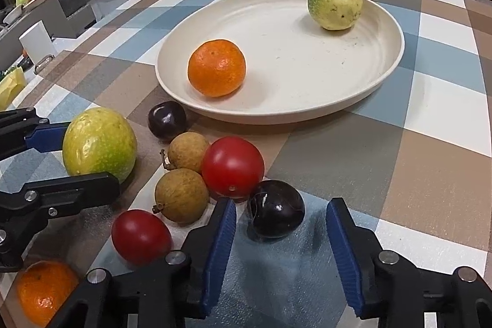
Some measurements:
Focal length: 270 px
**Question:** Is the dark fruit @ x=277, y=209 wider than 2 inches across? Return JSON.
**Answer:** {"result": false}

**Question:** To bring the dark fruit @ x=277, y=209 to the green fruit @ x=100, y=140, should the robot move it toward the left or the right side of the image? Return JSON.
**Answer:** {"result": "left"}

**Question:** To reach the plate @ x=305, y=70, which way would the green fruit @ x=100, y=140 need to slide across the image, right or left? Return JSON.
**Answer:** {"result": "right"}

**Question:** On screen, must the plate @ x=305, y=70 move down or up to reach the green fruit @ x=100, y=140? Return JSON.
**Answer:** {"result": "down"}

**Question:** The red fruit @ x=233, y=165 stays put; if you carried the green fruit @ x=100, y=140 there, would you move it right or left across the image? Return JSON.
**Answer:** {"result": "right"}

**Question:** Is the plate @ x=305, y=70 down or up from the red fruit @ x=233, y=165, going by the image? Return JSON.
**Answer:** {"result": "up"}

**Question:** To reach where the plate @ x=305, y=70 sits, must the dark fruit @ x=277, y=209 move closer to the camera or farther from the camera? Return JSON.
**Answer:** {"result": "farther"}

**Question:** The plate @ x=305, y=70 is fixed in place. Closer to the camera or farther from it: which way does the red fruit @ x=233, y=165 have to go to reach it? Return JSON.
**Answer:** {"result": "farther"}

